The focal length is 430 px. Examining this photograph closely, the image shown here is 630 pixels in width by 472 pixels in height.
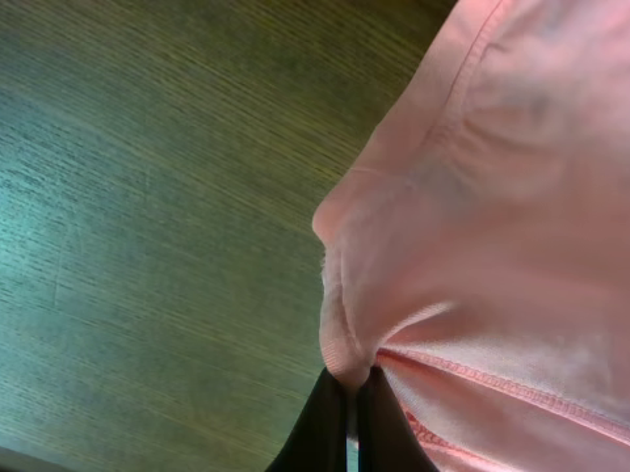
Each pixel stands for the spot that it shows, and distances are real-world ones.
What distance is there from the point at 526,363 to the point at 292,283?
11.9 centimetres

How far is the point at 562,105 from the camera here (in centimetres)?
16.9

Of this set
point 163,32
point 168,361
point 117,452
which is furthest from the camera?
point 117,452

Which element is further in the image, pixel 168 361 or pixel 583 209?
pixel 168 361

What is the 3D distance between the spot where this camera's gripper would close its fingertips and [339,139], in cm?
11.7

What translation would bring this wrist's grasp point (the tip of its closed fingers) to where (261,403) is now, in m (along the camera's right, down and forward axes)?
(-0.037, 0.057, 0.141)

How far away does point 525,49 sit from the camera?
16.4 centimetres

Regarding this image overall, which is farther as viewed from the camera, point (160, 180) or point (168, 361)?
point (168, 361)

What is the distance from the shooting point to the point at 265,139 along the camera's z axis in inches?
7.30

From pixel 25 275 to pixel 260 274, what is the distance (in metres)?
0.111

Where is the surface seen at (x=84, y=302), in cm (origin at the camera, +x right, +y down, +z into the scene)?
(-11.2, 3.2, 21.9)

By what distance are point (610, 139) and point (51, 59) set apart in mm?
234

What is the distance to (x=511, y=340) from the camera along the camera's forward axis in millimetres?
188

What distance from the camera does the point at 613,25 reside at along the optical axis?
0.158 meters

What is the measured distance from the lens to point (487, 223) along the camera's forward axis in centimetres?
18.0

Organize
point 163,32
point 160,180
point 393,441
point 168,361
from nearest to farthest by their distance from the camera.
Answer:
point 393,441 → point 163,32 → point 160,180 → point 168,361

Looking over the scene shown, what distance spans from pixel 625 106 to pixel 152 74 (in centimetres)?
19.7

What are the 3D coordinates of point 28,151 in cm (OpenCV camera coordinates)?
(-12.2, -3.6, 19.4)

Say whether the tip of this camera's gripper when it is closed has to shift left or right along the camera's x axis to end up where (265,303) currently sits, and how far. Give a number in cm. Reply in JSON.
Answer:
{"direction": "left", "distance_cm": 3.2}

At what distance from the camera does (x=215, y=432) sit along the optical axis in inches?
9.61

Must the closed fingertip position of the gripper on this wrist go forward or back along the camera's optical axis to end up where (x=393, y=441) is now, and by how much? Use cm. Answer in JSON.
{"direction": "back", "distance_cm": 3.4}

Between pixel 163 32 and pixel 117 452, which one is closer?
pixel 163 32

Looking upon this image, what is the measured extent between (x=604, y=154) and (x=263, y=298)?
170 millimetres

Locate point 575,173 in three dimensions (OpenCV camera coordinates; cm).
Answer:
(11.4, -2.7, 17.6)

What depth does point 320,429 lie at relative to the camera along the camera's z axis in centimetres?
6.6

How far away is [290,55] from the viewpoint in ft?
0.568

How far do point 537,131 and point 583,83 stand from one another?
2.6cm
